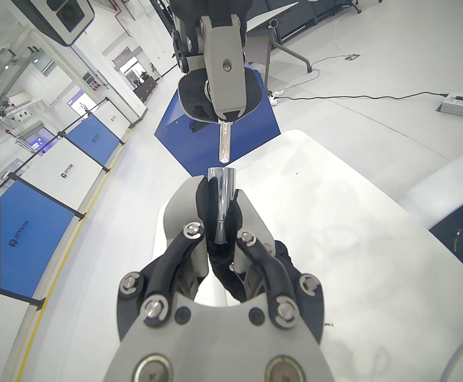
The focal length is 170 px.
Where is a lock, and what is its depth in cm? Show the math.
Pixel: (222, 195)
Edges: (221, 167), (221, 244)
Span in the image = 244 - 167 = 77 px
Actual span: about 4.8 cm
Depth = focal length * actual span / span in the image = 170 * 4.8 / 77 = 10.6 cm
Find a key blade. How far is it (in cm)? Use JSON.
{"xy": [225, 142], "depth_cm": 13.0}
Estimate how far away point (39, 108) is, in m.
3.905
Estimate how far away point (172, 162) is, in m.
2.449
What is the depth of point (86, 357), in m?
1.140
